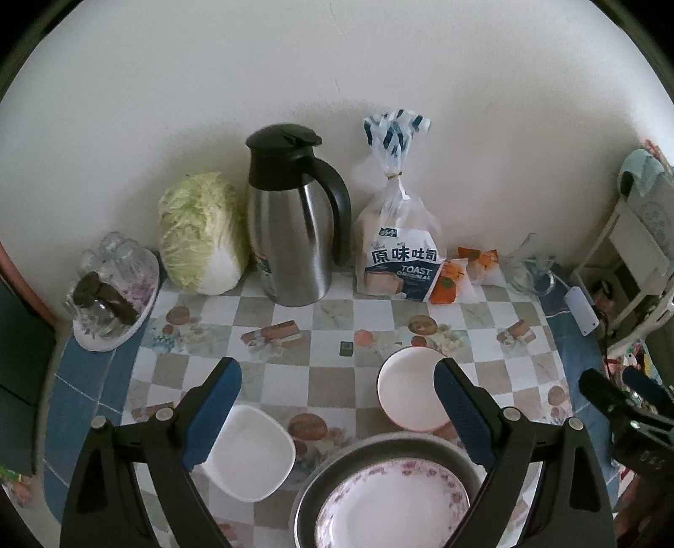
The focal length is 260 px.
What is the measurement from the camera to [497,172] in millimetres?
353

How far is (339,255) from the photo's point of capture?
1.018ft

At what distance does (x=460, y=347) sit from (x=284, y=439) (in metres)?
0.304

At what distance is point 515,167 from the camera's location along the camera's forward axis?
0.338 m

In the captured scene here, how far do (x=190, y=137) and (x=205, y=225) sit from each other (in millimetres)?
171

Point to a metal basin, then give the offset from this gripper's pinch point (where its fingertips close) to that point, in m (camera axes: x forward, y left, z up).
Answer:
[374, 448], offset (0.115, -0.043, -0.142)

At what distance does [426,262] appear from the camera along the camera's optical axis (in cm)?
35.3

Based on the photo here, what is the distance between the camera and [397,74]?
25.0 cm

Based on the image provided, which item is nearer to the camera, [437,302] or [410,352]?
[410,352]

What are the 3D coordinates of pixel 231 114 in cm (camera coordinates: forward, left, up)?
(29.2, 15.3, 25.5)

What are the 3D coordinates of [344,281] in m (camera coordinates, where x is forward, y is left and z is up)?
(0.464, -0.015, 0.014)

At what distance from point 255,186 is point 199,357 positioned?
0.893ft

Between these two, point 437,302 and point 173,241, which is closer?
point 173,241

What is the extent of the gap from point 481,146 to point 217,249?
0.437 metres

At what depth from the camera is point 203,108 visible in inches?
10.85

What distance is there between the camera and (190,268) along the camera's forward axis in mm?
336

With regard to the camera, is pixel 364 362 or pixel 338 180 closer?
pixel 338 180

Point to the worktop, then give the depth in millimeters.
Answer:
[332,313], 422 millimeters

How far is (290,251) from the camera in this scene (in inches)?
13.56
